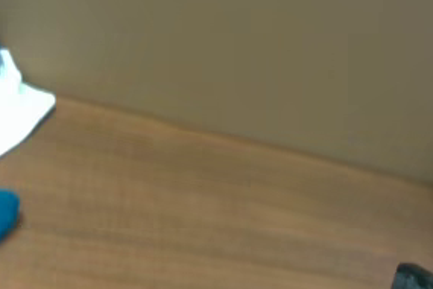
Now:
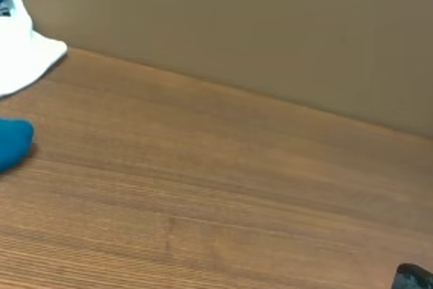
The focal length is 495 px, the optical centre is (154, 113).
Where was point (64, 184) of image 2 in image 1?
[48, 258]
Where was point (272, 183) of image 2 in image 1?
[252, 243]
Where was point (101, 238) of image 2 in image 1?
out of view
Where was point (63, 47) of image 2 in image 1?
[51, 100]
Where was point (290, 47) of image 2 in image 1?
[274, 98]
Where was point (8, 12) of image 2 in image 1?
out of view
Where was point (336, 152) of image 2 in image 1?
[317, 204]
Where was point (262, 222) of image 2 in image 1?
out of view
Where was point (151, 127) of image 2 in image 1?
[135, 186]
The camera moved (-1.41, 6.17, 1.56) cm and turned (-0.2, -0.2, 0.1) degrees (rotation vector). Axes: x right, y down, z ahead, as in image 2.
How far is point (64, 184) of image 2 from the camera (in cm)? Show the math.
Same point in image 1: (48, 258)
Lens distortion: small
With the camera's turn undone = (48, 258) rotated by (0.2, 0.2, -0.1) degrees = (50, 256)
Disparity in y = 256 - 184 = 72 px
Pixels from centre = 256 - 113 = 143 px
Depth = (focal length * move down - pixels from centre * move ahead) / disparity = (495 * 6.17 - 143 * 1.56) / 72 = (3054.15 - 223.08) / 72 = 2831.07 / 72 = 39.3 cm
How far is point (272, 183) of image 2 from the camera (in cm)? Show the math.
Same point in image 1: (252, 243)
Lens distortion: small
With the camera's turn undone = (252, 243) rotated by (0.2, 0.2, -0.1) degrees = (254, 241)
Disparity in y = 241 - 183 = 58 px
Pixels from centre = 241 - 113 = 128 px
Depth = (focal length * move down - pixels from centre * move ahead) / disparity = (495 * 6.17 - 128 * 1.56) / 58 = (3054.15 - 199.68) / 58 = 2854.47 / 58 = 49.2 cm
